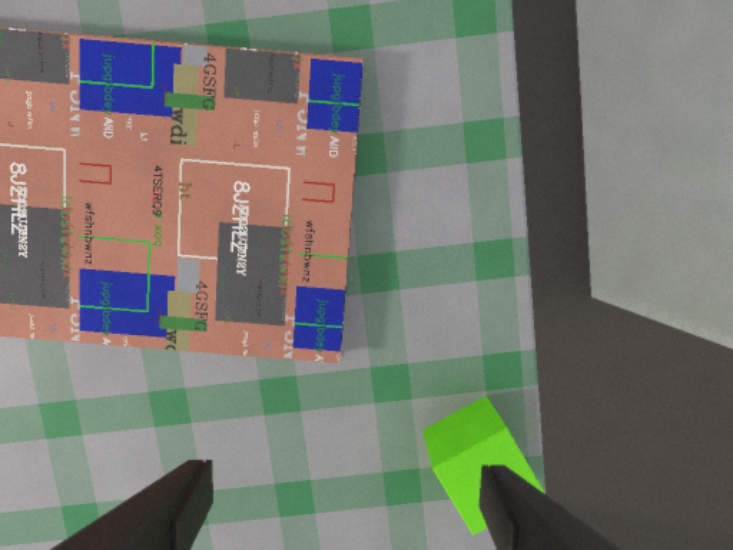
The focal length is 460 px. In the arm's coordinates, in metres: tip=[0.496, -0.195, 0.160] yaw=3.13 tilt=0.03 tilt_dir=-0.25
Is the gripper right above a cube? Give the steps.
Cube: pixel (465, 454)
Spot straight below the gripper: (356, 365)
Offset right in the picture ≈ 0.048 m
Offset up in the picture ≈ -0.025 m
Picture right, in the arm's axes = (cos(yaw), sin(yaw)) = (cos(3.13), sin(3.13)) = (-1.000, 0.012)
Picture up, in the arm's axes = (-sin(yaw), cos(yaw)) = (-0.012, -1.000)
Move = offset right * picture right + offset up * picture up = 0.048 * (-1.000, 0.012) + (-0.025) * (-0.012, -1.000) = (-0.048, 0.026) m
Target = tip + move = (0.496, -0.195) + (-0.048, 0.026) = (0.448, -0.169) m
Length of the move = sqrt((-0.048)^2 + 0.026^2) = 0.055 m
Lined up (within 0.02 m)? 0.055 >= 0.02, so no
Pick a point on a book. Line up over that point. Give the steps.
Book: pixel (175, 194)
Spot straight below the gripper: (356, 365)
Offset right in the picture ≈ -0.083 m
Offset up in the picture ≈ 0.081 m
Picture right, in the arm's axes = (cos(yaw), sin(yaw)) = (cos(3.13), sin(3.13)) = (-1.000, 0.012)
Picture up, in the arm's axes = (-sin(yaw), cos(yaw)) = (-0.012, -1.000)
Move = offset right * picture right + offset up * picture up = -0.083 * (-1.000, 0.012) + 0.081 * (-0.012, -1.000) = (0.082, -0.082) m
Target = tip + move = (0.496, -0.195) + (0.082, -0.082) = (0.578, -0.277) m
Length of the move = sqrt(0.082^2 + (-0.082)^2) = 0.116 m
Lined up already (within 0.02 m)? 0.116 >= 0.02, so no
